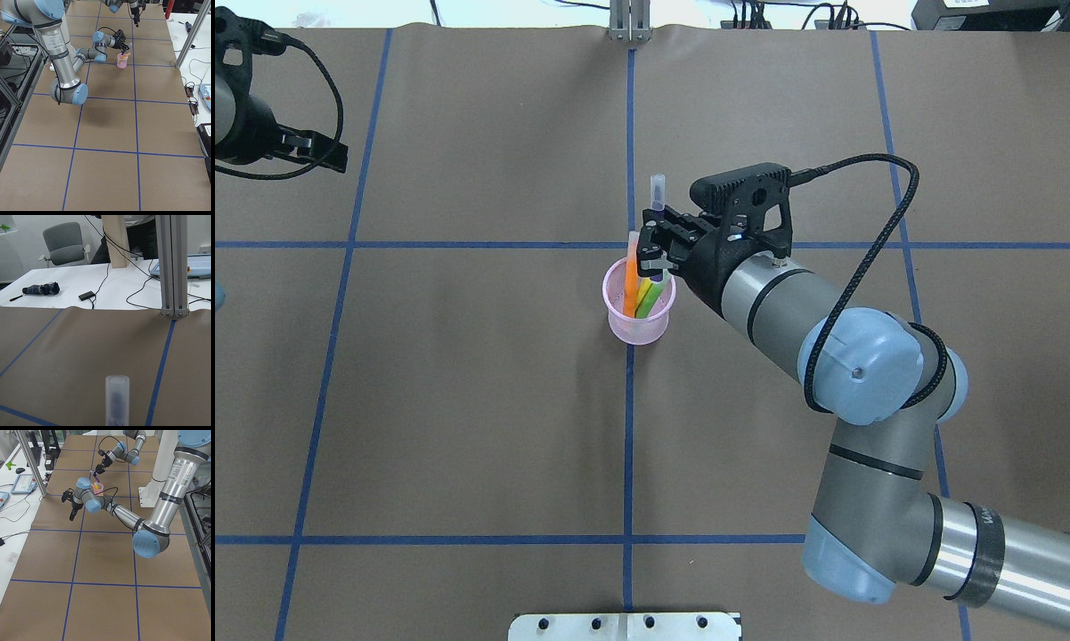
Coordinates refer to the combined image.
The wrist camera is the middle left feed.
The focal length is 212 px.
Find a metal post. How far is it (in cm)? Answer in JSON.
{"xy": [174, 266], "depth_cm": 50.2}
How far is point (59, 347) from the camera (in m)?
0.60
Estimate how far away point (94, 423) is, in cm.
39.1
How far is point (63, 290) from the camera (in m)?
1.20
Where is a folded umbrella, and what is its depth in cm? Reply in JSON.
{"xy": [41, 288], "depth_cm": 118.8}
